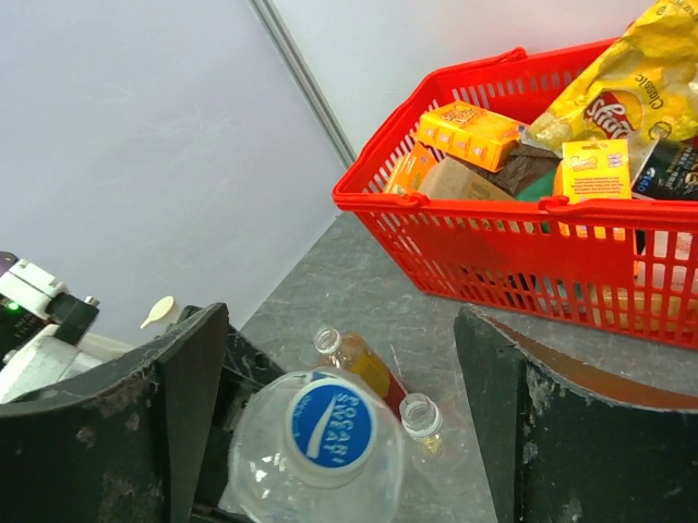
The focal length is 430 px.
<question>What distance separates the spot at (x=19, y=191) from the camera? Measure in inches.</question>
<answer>25.9 in.</answer>
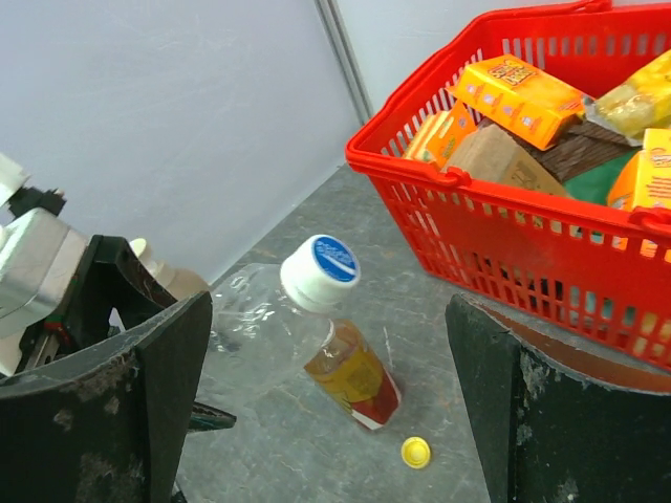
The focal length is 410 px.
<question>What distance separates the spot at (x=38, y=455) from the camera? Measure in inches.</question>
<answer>2.4 in.</answer>
